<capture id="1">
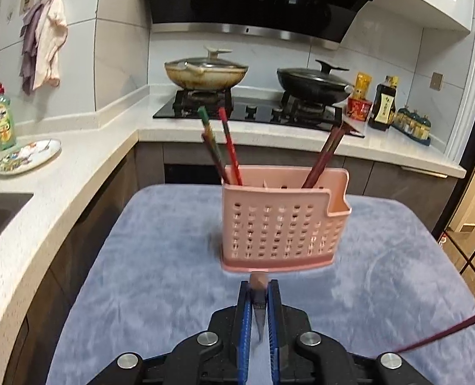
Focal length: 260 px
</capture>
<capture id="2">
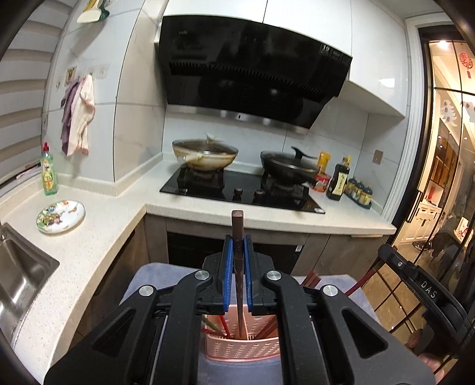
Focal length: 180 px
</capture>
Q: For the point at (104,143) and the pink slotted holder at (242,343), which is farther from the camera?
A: The point at (104,143)
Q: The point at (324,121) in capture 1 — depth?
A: Approximately 97cm
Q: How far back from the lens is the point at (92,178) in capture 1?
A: Approximately 48cm
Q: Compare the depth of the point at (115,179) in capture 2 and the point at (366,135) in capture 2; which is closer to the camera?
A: The point at (115,179) in capture 2
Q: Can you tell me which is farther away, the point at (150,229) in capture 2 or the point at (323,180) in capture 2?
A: The point at (323,180) in capture 2
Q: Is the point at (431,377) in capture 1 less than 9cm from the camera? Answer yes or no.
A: No
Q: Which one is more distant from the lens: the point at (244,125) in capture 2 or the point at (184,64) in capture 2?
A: The point at (244,125) in capture 2
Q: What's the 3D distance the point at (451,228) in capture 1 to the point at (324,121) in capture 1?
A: Approximately 201cm
